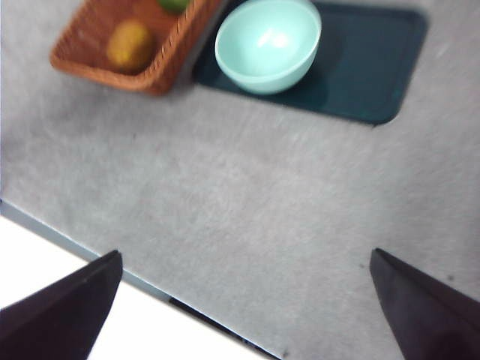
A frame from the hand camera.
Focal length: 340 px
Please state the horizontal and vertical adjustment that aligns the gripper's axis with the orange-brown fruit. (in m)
left: 0.151 m and up: 0.075 m
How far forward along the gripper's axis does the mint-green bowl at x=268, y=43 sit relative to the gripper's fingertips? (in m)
around 0.361 m
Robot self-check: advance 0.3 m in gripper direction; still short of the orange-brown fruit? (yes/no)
yes
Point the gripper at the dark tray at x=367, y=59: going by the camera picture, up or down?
up
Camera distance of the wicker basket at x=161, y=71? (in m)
around 0.404 m
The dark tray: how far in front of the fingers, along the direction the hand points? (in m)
around 0.314 m
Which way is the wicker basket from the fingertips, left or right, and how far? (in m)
left: 0.101 m
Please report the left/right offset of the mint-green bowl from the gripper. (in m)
right: 0.028 m
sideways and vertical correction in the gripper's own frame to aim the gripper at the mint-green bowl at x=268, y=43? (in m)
right: 0.028 m and up: 0.077 m
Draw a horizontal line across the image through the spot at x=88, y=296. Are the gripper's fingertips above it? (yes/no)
yes
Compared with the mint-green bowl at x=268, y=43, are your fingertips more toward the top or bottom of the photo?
bottom
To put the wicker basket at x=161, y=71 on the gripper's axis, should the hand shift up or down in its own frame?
up
